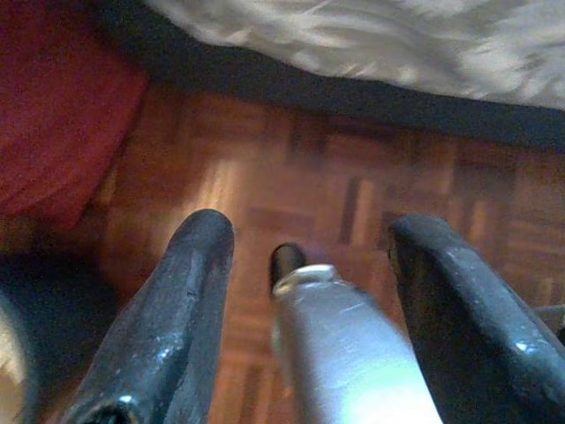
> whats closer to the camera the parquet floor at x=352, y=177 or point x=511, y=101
point x=511, y=101
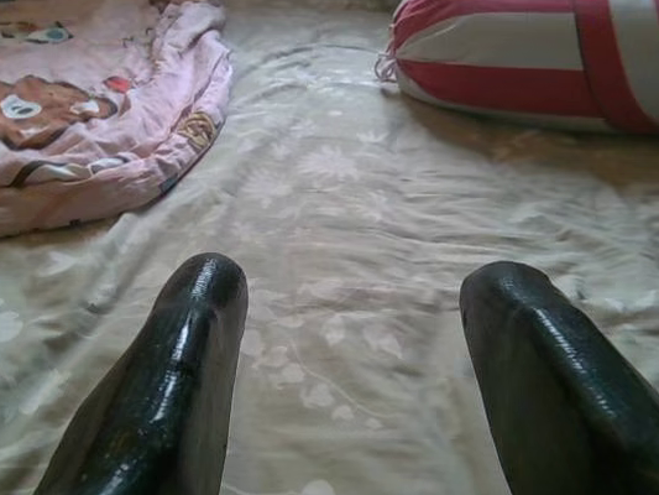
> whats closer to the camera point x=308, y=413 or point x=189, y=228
point x=308, y=413
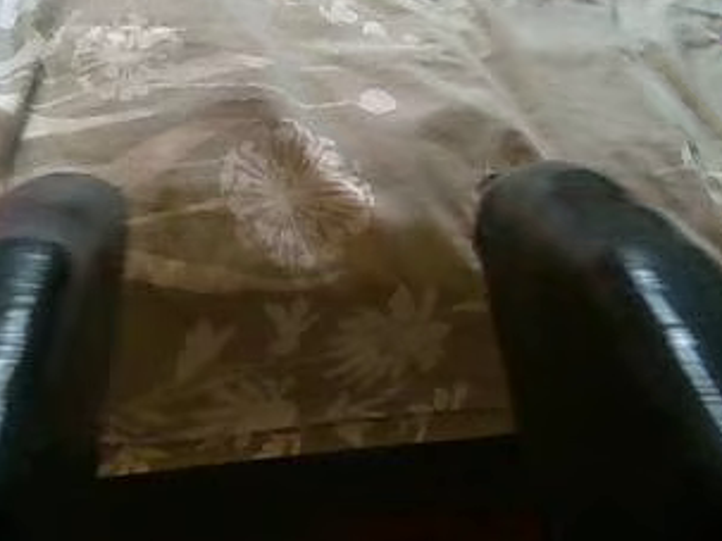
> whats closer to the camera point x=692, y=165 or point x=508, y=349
point x=508, y=349
